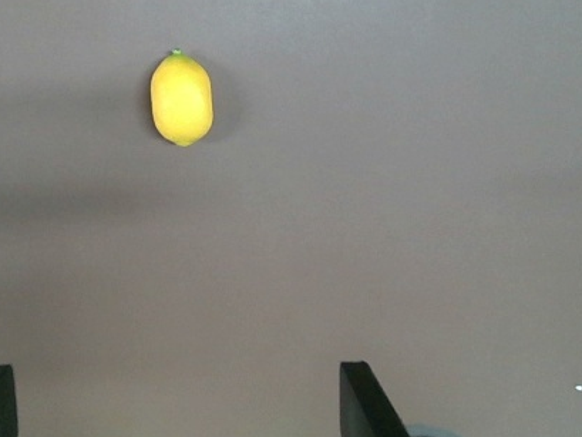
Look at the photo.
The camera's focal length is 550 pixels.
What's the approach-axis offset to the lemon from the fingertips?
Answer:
approx. 14.2 in
